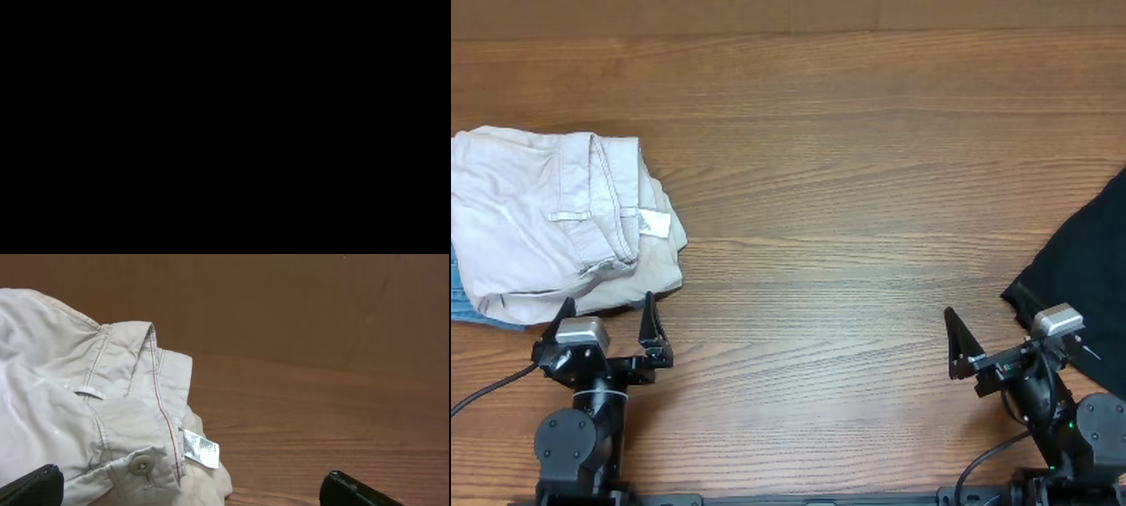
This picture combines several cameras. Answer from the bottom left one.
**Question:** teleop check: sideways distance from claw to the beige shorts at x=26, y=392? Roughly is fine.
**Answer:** left by 13 cm

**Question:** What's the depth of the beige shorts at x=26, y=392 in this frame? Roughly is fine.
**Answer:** 20 cm

